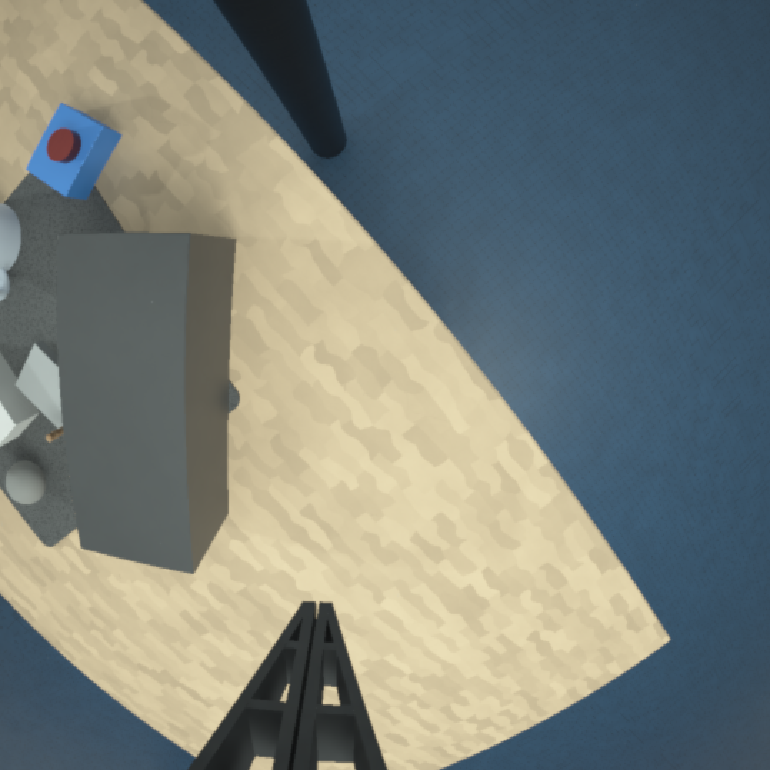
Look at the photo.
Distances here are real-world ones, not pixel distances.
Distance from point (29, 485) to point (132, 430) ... 19.4 cm
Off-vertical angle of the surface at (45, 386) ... 90 degrees
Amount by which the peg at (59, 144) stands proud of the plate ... 1.1 cm
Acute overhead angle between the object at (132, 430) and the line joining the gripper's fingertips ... 86 degrees
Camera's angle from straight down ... 14 degrees
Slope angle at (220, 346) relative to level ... 90 degrees
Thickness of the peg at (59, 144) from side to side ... 2.7 cm
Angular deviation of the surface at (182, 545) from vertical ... 89 degrees
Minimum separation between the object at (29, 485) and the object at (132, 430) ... 9.2 cm
